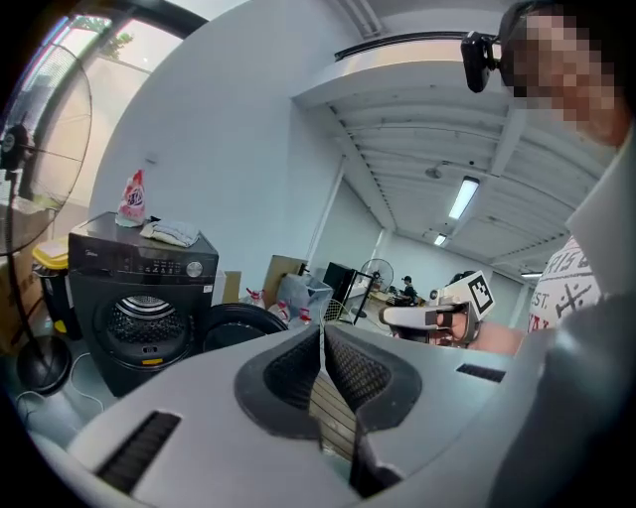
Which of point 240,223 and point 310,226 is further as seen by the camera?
point 310,226

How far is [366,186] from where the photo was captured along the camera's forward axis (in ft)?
9.33

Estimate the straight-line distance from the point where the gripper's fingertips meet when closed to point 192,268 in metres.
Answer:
0.59

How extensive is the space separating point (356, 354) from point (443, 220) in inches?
169.34

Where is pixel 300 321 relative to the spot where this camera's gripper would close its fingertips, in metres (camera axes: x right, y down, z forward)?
(-0.188, 0.611, 1.223)

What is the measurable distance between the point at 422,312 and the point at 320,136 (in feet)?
6.94

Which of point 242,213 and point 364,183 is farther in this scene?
point 364,183

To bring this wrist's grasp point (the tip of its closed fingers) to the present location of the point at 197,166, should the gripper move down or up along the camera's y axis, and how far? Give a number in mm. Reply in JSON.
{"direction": "up", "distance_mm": 694}

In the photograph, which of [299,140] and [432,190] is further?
[432,190]

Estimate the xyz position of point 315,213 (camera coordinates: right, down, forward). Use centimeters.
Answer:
(-5.7, -53.0, 203.6)

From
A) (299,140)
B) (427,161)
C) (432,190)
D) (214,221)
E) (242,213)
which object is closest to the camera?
(214,221)

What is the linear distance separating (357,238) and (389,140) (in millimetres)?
2317

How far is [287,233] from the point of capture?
175.9cm

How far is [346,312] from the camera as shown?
276.4 cm

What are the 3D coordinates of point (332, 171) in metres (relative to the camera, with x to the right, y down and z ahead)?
(0.186, -1.181, 2.025)

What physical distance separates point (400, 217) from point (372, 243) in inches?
48.24

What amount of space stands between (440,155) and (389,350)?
2346 millimetres

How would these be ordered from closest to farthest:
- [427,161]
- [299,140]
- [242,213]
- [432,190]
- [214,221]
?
[214,221] → [242,213] → [299,140] → [427,161] → [432,190]

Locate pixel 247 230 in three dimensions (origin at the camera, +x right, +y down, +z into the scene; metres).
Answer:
(-0.688, -0.205, 1.351)

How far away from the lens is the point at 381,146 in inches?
70.69

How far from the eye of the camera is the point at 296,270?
2008 mm

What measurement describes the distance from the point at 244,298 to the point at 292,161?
1.47 metres

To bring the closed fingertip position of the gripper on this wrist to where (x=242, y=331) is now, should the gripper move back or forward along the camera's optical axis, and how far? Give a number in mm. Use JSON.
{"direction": "forward", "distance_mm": 401}

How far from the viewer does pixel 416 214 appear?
3491 mm

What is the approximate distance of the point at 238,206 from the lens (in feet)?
3.97

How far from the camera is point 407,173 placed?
2.11 m

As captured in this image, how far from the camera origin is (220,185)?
102.5 centimetres
